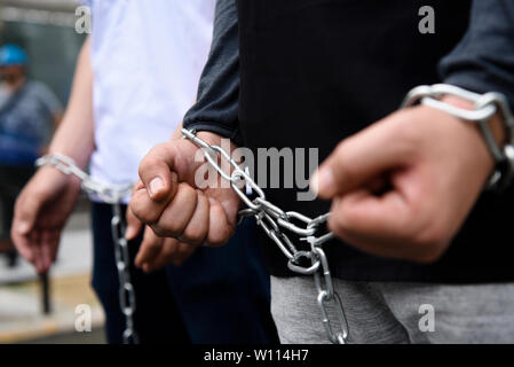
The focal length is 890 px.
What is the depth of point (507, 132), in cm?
75.6
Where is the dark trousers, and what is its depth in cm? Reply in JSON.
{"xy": [189, 291], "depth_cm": 134.5}
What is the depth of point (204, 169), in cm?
99.9
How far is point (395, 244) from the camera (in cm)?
74.6
